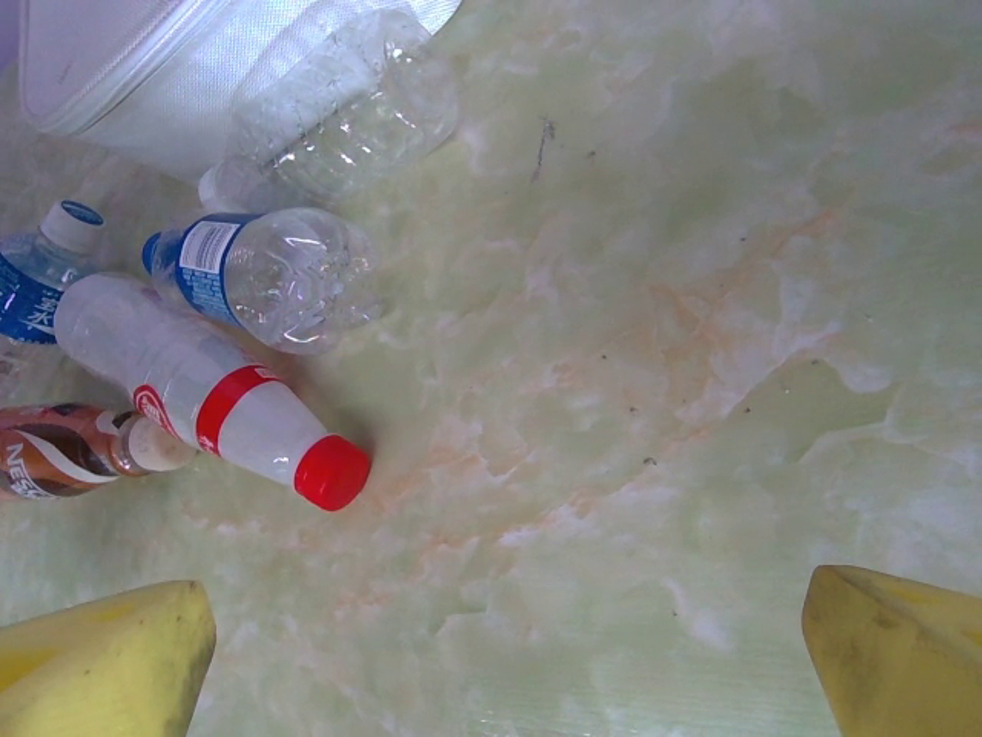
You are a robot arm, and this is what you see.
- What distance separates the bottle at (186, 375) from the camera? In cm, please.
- Looks like 27.9 cm.
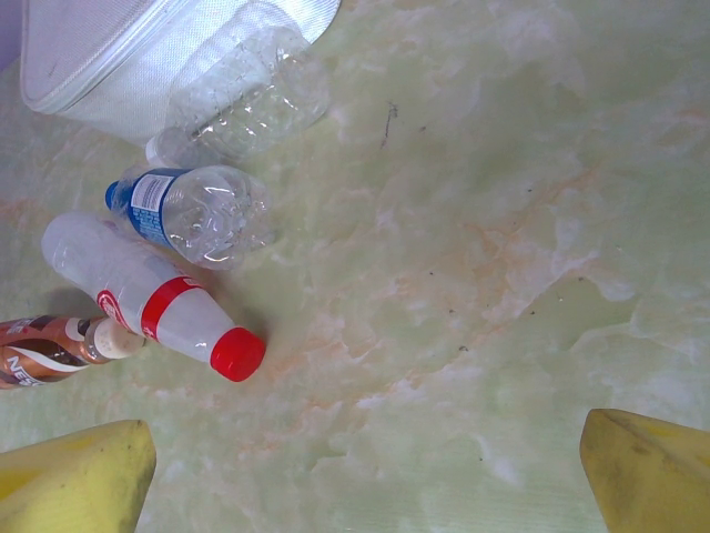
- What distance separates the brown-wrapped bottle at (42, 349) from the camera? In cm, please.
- Looks like 33.0 cm.
